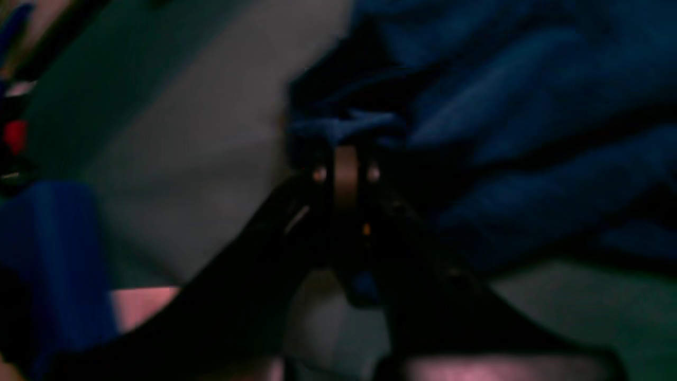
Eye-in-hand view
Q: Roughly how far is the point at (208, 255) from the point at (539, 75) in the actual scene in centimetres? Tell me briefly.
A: About 20.9 centimeters.
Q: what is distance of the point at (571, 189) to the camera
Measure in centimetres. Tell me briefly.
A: 13.2 centimeters.
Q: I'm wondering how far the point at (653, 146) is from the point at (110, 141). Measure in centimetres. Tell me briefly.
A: It comes to 33.0 centimeters.
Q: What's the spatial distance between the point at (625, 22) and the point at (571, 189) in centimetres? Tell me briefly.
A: I get 8.7 centimeters.
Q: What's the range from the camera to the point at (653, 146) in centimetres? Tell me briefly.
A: I'd say 12.6 centimeters.
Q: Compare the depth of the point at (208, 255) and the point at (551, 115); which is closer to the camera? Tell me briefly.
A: The point at (551, 115) is nearer.
